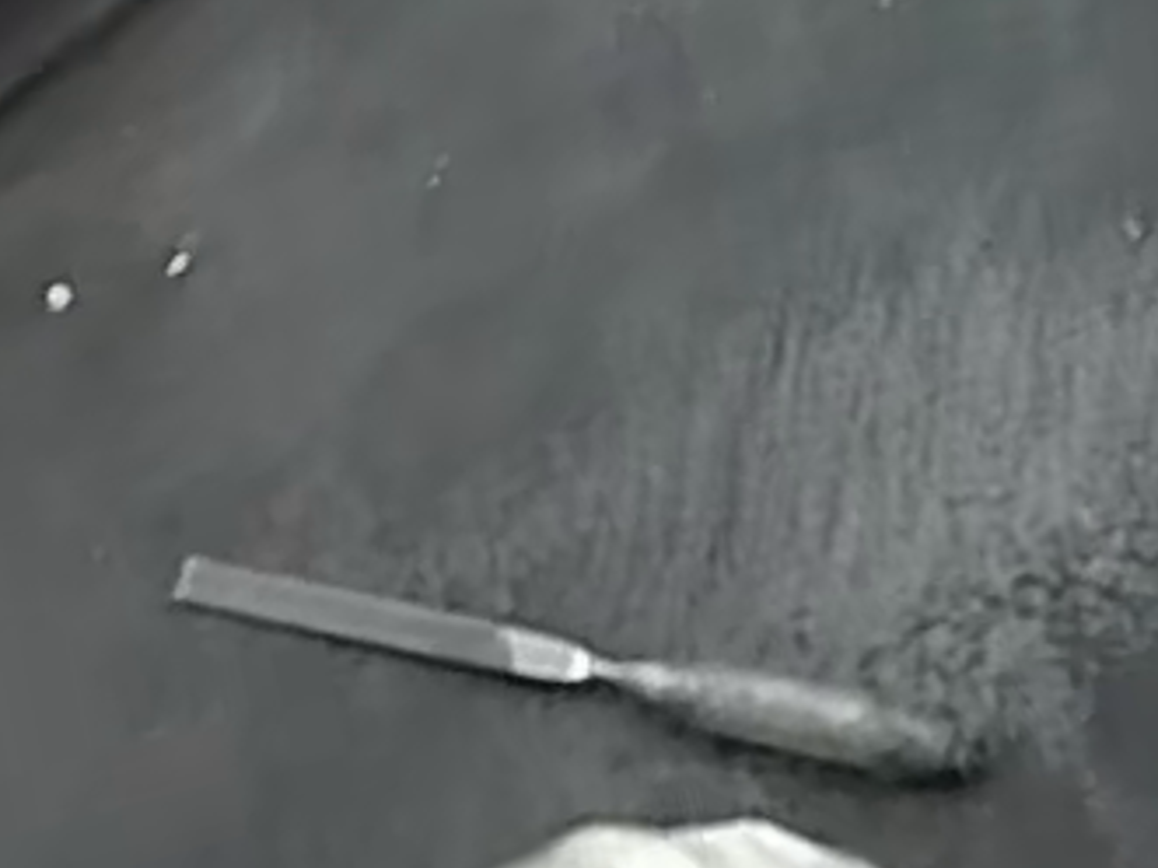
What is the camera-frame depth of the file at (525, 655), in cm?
44.8
